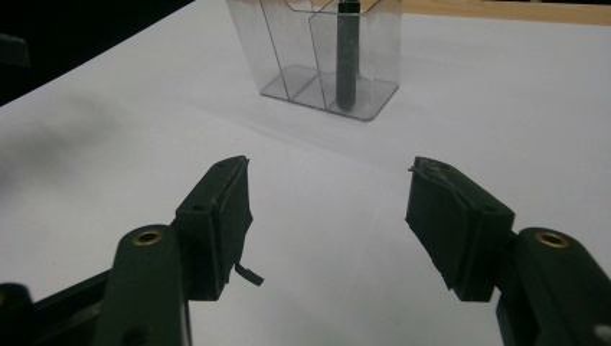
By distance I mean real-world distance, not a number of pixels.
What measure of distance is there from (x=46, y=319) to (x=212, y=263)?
32 mm

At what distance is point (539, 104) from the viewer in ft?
0.753

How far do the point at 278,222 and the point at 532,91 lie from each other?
21.8cm

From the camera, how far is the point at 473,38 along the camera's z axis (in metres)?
0.308

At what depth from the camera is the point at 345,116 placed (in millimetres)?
263

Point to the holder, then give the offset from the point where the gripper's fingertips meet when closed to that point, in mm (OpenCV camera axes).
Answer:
(317, 49), offset (1, -96, 115)

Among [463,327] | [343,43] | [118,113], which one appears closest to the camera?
[463,327]

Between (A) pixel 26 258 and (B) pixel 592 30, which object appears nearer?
(A) pixel 26 258

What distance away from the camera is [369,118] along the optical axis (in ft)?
0.823

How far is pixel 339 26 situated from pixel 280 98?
0.108 m

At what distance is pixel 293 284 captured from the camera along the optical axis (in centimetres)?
17.5

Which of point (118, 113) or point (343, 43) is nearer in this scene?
point (343, 43)

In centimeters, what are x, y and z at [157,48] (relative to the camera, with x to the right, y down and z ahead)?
(-21.5, -18.2, 45.5)

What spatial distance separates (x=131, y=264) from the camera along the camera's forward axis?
0.198ft

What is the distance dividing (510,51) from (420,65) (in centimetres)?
7.9

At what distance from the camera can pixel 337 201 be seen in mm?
208

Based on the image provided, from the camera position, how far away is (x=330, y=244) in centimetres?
18.7

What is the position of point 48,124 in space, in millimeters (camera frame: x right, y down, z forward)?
(-298, -56, 360)
